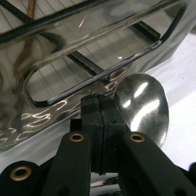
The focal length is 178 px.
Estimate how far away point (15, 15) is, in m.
0.143
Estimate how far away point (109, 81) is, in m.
0.097
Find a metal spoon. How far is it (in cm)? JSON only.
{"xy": [145, 107], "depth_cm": 9.1}
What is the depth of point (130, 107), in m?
0.090
